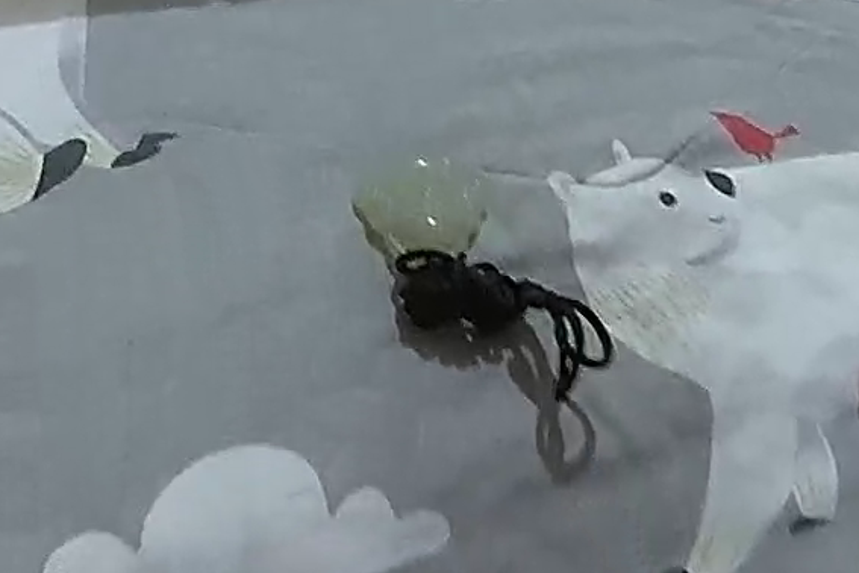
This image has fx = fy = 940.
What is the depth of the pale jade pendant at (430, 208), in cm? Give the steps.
Real size ≈ 3.4 cm
Edge pixels: (358, 219), (488, 200)
Size in pixels = √((488 - 358)² + (219 - 200)²) = 131 px
Distance from the camera = focal length × real size / size in pixels = 940 × 3.4 / 131 = 24.4 cm
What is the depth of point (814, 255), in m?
0.238
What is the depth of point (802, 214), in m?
0.246
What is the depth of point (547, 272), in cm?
22.2
